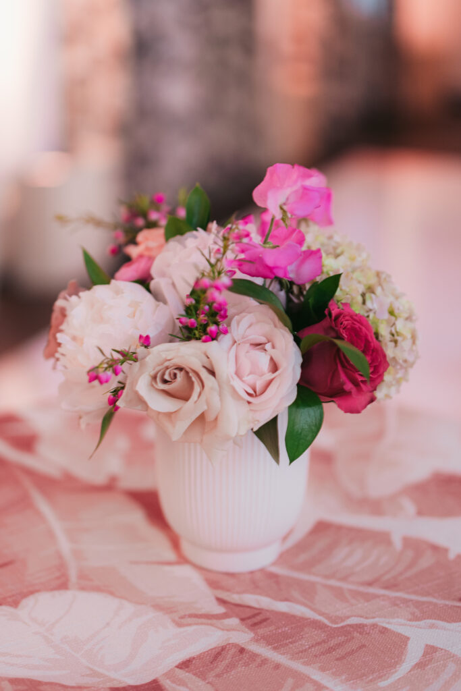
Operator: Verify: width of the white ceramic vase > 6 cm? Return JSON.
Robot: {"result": true}
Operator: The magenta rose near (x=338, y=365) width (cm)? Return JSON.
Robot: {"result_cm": 5.4}
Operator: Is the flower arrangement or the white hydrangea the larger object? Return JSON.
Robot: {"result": "flower arrangement"}
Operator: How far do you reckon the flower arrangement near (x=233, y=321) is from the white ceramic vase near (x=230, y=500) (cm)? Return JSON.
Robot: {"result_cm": 14.3}
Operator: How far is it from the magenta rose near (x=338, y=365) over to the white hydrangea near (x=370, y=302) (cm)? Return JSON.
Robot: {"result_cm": 6.1}
